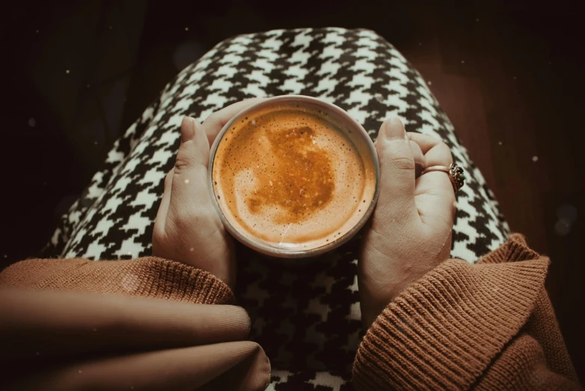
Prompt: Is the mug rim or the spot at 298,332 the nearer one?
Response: the mug rim

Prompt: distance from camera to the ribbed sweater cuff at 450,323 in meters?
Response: 0.237 m

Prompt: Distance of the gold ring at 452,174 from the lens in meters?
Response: 0.299 m

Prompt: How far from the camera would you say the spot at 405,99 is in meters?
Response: 0.365 m

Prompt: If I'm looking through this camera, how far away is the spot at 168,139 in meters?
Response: 0.364 m

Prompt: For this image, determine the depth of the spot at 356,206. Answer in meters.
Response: 0.267 m

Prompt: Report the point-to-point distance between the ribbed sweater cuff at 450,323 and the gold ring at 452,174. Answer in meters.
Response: 0.104 m

